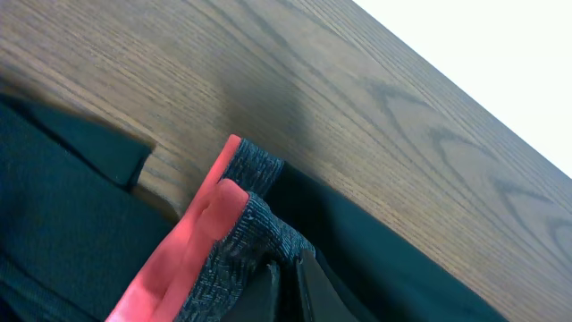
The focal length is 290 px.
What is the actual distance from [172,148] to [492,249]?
1.122ft

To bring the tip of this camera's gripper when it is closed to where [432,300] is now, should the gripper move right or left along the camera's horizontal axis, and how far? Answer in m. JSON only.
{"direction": "right", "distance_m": 0.130}

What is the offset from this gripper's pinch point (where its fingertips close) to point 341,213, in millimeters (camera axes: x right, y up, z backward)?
(45, -9, -146)

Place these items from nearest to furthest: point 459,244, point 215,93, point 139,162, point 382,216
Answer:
point 139,162 < point 215,93 < point 382,216 < point 459,244

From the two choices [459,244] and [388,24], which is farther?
[388,24]

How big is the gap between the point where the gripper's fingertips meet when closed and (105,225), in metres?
0.13

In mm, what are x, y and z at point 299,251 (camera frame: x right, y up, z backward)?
(4, -28, -90)

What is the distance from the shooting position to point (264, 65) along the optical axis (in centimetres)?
27.0

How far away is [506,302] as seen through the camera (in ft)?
0.98

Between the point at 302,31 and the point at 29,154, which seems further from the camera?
the point at 302,31

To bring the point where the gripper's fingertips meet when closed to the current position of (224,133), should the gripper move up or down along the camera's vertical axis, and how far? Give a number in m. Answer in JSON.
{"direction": "up", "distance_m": 0.056}

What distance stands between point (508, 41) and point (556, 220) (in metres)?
0.24

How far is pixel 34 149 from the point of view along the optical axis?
6.27 inches

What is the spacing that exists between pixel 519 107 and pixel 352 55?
9.14 inches

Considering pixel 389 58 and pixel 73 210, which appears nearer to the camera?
pixel 73 210

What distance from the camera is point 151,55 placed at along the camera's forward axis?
0.756 feet

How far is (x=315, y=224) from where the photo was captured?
0.23 meters

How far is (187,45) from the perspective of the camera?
24.6 cm

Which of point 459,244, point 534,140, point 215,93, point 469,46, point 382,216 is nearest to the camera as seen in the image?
point 215,93

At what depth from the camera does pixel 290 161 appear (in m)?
0.25

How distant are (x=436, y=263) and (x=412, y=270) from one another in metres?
0.04

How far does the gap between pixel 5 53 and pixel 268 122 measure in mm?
186

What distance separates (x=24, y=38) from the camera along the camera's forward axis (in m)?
0.20

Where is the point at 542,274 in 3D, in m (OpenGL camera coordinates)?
(0.295, -0.131, -0.335)

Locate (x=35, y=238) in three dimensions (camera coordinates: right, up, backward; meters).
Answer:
(-0.130, -0.039, -0.148)

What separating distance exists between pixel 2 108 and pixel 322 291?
0.636 feet

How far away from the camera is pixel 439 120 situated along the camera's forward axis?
1.129 feet
